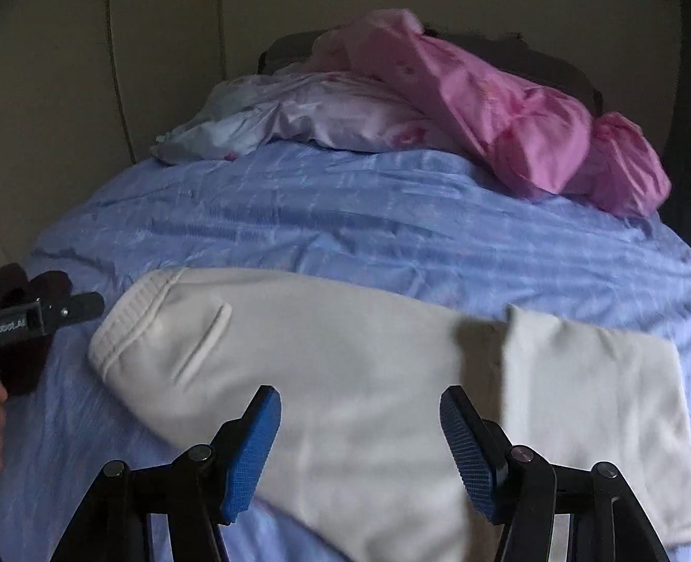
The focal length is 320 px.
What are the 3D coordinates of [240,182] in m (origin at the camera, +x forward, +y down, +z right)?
(0.501, -0.168, -0.179)

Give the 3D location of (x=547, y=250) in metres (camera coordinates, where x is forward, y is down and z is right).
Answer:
(0.365, -0.046, 0.273)

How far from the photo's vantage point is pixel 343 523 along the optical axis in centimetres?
15.9

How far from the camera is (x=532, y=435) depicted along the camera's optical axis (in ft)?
0.671

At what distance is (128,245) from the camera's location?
43.6cm

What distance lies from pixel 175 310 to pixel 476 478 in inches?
11.42

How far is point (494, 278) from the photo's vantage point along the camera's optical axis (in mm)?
352

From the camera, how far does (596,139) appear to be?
473 mm

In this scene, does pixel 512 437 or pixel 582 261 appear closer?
pixel 512 437

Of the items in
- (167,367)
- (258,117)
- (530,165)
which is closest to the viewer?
(167,367)

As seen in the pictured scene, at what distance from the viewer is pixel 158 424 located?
21.1 centimetres

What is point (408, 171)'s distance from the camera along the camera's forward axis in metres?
0.475

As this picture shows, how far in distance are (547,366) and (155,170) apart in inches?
34.27

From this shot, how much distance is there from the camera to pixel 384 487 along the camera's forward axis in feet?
0.581

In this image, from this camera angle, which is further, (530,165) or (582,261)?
(530,165)

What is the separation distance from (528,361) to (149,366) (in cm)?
33.9

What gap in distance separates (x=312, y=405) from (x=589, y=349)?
273 mm

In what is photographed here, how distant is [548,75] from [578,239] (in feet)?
4.528

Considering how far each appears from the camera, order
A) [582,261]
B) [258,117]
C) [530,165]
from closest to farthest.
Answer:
[582,261] → [530,165] → [258,117]

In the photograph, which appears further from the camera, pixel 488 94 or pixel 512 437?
pixel 488 94

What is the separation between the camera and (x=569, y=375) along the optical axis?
0.787 ft

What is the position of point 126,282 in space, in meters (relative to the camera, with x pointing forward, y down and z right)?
(0.372, -0.003, -0.311)

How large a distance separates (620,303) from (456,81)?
44.4 centimetres
